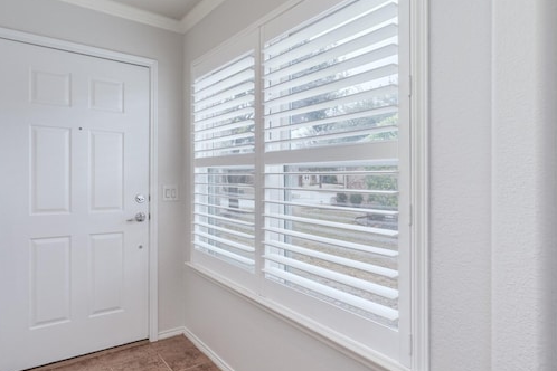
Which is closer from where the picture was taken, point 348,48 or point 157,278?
point 348,48

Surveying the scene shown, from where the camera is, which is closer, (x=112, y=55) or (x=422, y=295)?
(x=422, y=295)

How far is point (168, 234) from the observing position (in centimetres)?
270

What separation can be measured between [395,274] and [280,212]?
782mm

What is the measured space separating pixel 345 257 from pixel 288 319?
0.46 m

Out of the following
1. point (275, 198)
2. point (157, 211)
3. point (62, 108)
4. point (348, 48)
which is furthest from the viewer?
point (157, 211)

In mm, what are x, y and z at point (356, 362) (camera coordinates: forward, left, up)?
(1367, -295, -679)

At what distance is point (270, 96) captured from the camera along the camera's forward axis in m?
1.83

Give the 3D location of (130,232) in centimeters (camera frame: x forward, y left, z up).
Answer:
(252, 109, -35)

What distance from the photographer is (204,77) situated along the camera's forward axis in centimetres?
245

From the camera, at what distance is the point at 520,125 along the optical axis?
0.92m

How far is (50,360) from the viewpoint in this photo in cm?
223

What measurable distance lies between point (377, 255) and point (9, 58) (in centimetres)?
240

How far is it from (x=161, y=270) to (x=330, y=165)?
179 centimetres

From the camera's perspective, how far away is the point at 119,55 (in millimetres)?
2447

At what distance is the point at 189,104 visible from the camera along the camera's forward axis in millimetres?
2661

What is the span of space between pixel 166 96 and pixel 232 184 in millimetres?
1068

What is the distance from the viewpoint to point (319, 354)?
1.53m

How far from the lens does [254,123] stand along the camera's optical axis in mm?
1958

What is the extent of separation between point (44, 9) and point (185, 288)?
2191 mm

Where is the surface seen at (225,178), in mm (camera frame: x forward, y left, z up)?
(2266, 351, 49)

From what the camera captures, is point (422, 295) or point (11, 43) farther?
point (11, 43)

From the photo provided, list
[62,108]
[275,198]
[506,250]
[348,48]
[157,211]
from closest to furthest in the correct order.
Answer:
1. [506,250]
2. [348,48]
3. [275,198]
4. [62,108]
5. [157,211]
